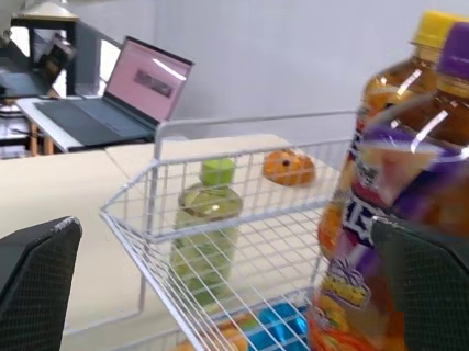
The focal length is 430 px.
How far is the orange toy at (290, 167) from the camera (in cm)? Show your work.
Physical size ~ 7.9 cm
Edges: (264, 167), (313, 167)
Size in pixels = 313 - 264 = 49 px
Distance = focal length * physical size / size in pixels = 430 * 7.9 / 49 = 69.3 cm
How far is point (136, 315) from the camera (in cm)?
41.9
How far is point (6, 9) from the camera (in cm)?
26.2
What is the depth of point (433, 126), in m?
0.154
